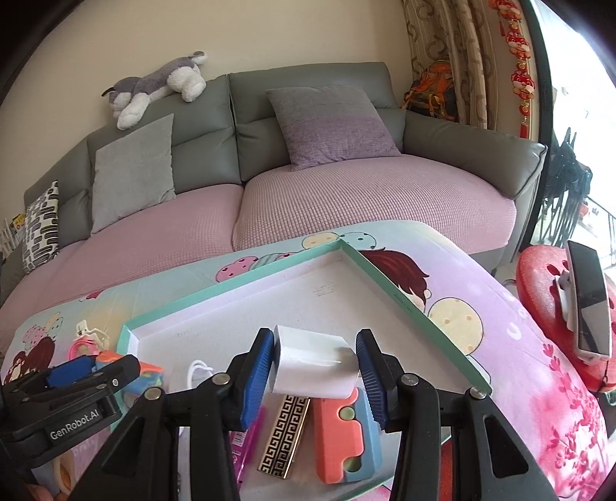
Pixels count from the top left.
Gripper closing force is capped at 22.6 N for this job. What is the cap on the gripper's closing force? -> The closing force is capped at 22.6 N.
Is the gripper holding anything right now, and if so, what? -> A white, block-shaped object
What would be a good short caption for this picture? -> Robot gripper at work in a living room
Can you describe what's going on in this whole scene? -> A black gripper with blue pads holds a white object above a shallow white tray with a teal rim, which has several small colourful items in it. The tray sits on a table with a pastel cartoon-patterned cloth. Behind it is a grey sofa with pink seat covers, cushions and a grey-and-white plush toy on top.
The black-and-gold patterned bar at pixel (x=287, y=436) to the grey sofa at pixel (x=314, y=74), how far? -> 115.7 cm.
